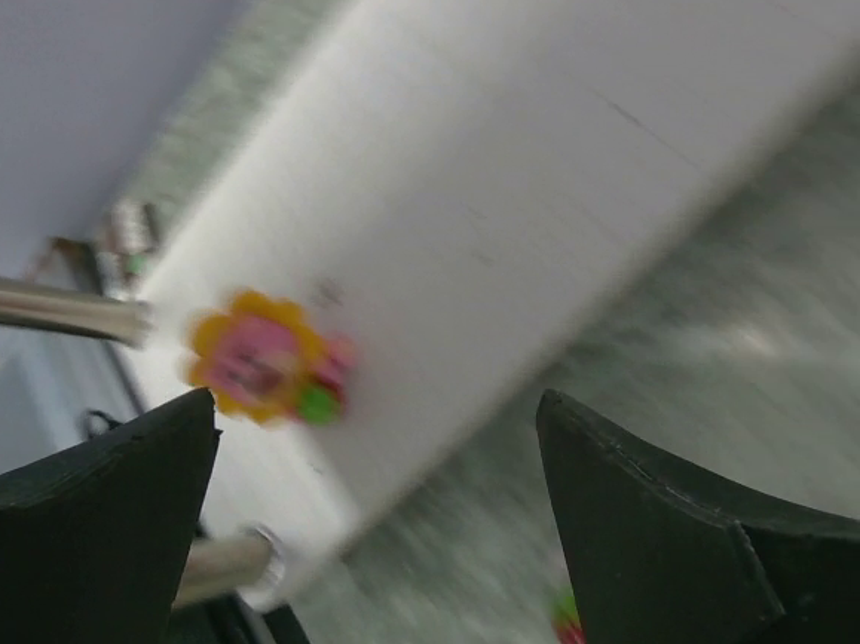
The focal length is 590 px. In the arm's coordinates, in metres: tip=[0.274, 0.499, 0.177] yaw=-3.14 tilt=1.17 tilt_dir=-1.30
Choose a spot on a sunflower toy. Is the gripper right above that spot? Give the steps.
Sunflower toy: pixel (271, 371)
Going straight down, the gripper lands at: (508, 424)
Gap right in the picture ≈ -0.080 m
Gap up in the picture ≈ 0.021 m
Picture right, in the arm's axes = (cos(yaw), sin(yaw)) = (cos(-3.14), sin(-3.14)) = (-1.000, -0.002)
Picture up, in the arm's axes = (-sin(yaw), cos(yaw)) = (0.002, -1.000)
Move = gap right × picture right + gap up × picture up = -0.080 × (-1.000, -0.002) + 0.021 × (0.002, -1.000) = (0.080, -0.021) m
New position = tip + move = (0.274, 0.499) + (0.080, -0.021) = (0.354, 0.478) m
Distance to move = √(0.080² + (-0.021)²) = 0.083 m
Lined up (within 0.02 m)? 0.083 ≥ 0.02, so no
